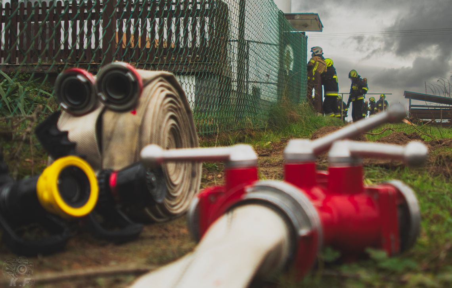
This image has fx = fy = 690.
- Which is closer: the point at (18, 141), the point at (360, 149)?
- the point at (360, 149)
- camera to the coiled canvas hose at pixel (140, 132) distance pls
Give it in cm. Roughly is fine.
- about 177 cm
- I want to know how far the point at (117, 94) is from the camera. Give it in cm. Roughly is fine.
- about 179 cm
